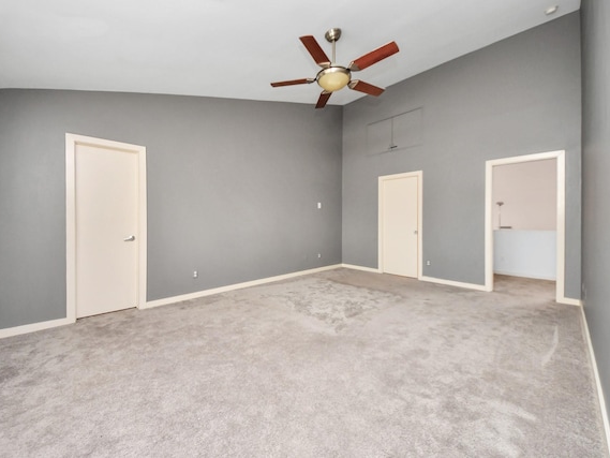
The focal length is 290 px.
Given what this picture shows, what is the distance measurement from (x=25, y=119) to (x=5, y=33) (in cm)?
103

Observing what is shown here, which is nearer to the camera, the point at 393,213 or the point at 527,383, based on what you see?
the point at 527,383

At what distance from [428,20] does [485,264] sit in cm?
343

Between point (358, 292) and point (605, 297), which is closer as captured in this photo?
point (605, 297)

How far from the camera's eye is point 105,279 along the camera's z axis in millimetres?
3554

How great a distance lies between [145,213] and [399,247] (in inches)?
172

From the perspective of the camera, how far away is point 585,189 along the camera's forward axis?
119 inches

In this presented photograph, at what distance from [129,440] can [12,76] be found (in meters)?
3.34

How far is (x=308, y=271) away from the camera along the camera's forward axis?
19.3ft

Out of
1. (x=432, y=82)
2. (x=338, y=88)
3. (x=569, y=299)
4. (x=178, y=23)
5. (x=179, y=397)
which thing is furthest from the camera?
(x=432, y=82)

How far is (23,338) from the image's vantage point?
2.84 m

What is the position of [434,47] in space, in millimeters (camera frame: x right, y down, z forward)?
(1851, -2588, 4163)

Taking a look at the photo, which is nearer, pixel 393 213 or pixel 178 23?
pixel 178 23

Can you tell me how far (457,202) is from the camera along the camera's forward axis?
15.7ft

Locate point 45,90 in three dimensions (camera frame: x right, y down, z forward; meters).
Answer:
(-2.74, -1.46, 3.05)

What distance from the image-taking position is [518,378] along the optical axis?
6.84 feet

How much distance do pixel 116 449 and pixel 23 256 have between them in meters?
2.57

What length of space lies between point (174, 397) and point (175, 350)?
2.41 feet

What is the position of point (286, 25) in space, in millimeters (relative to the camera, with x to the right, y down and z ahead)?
(-184, -2048, 2920)

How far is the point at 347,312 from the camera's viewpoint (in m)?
3.53

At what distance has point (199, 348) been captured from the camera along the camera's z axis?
2600mm

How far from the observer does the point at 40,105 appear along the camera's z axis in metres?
3.02

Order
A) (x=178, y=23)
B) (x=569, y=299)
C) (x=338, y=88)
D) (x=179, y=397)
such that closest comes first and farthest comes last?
(x=179, y=397), (x=178, y=23), (x=338, y=88), (x=569, y=299)
